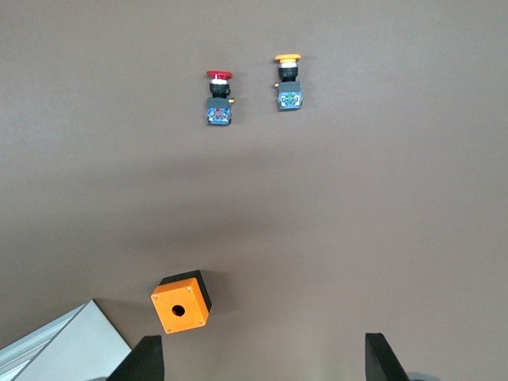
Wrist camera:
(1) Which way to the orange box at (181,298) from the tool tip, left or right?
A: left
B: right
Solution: A
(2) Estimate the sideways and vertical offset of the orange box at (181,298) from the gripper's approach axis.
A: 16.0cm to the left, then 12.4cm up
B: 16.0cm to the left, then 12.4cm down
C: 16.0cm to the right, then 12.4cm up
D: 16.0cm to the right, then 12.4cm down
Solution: B
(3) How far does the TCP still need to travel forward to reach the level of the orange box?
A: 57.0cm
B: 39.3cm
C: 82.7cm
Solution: B
